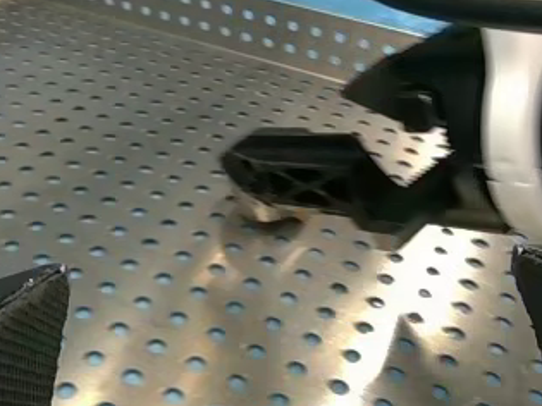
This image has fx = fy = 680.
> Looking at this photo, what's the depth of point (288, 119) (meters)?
From the viewpoint of this photo, point (288, 119) is 0.359m away.
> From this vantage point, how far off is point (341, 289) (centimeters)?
Looking through the camera, point (341, 289) is about 25.9cm away.
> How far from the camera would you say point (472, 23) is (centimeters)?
The depth of point (472, 23) is 14.2cm.
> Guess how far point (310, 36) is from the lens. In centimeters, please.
Point (310, 36) appears at a camera distance of 39.8cm.
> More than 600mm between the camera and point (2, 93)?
no
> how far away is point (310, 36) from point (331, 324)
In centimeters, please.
As the crow flies, point (331, 324) to point (310, 36) is 21.0cm.
